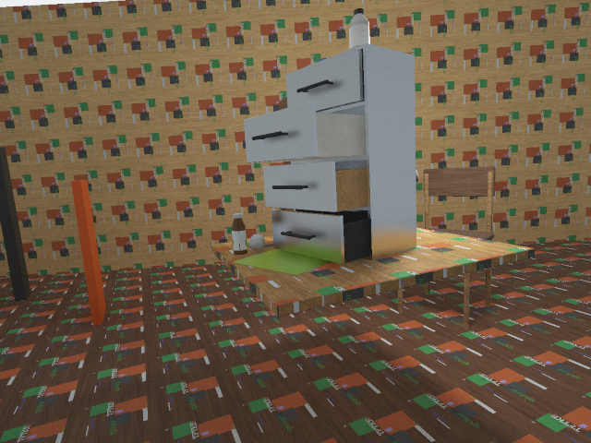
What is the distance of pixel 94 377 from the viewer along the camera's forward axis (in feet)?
5.483

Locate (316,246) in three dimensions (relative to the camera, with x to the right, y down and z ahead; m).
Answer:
(0.063, 0.077, 1.083)

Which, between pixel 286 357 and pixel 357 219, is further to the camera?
pixel 286 357

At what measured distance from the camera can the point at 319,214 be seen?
3.444 feet

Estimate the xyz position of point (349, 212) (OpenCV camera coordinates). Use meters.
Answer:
(0.192, -0.031, 1.277)

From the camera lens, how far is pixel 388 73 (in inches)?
41.15

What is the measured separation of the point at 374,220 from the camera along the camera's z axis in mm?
1058

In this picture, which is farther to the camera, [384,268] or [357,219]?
[357,219]

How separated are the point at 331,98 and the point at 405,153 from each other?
28.9 centimetres

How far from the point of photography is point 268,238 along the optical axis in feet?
4.965

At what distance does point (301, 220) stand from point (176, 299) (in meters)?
1.872

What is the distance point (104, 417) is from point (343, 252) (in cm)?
116.4

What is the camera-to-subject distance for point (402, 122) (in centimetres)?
110.5

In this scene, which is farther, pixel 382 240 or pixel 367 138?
pixel 382 240

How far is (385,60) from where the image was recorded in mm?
1033

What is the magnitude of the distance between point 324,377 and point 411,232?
792 mm

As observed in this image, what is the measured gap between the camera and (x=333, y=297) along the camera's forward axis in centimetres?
82.4

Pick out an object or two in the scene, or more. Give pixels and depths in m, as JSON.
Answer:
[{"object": "bottle", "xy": [238, 235], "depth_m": 1.240}]
